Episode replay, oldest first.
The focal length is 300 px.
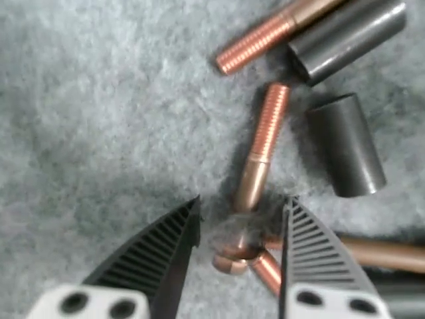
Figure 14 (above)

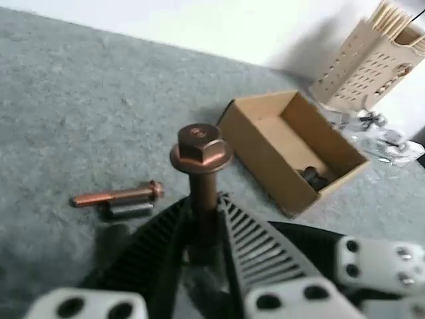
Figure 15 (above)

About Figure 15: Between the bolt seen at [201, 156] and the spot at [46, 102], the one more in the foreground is the bolt seen at [201, 156].
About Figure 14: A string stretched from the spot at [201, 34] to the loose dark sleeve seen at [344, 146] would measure 0.065 m.
